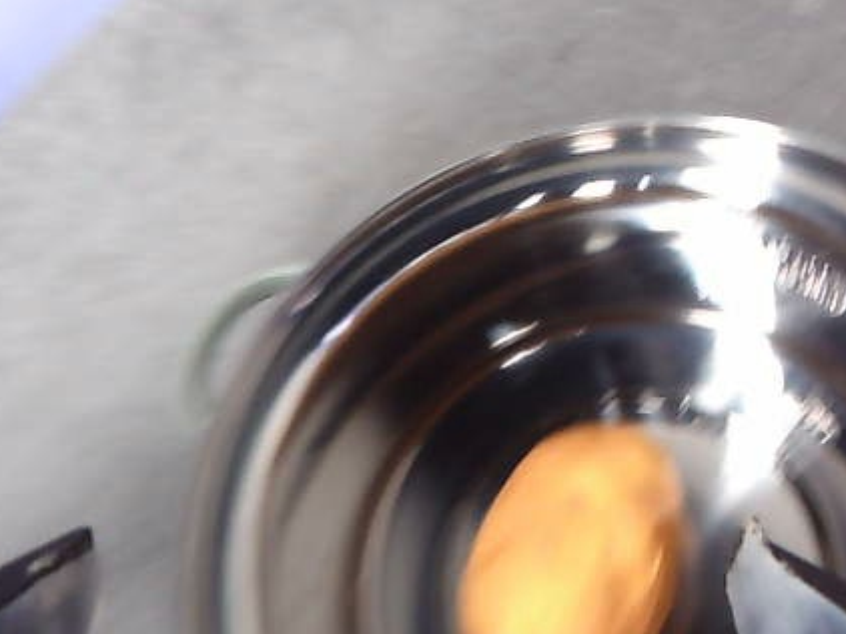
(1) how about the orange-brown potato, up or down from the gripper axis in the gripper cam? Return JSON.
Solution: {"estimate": "down"}
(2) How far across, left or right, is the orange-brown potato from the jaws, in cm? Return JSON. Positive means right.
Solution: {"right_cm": 4.3}
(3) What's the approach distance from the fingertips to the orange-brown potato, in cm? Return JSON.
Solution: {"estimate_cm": 10.0}
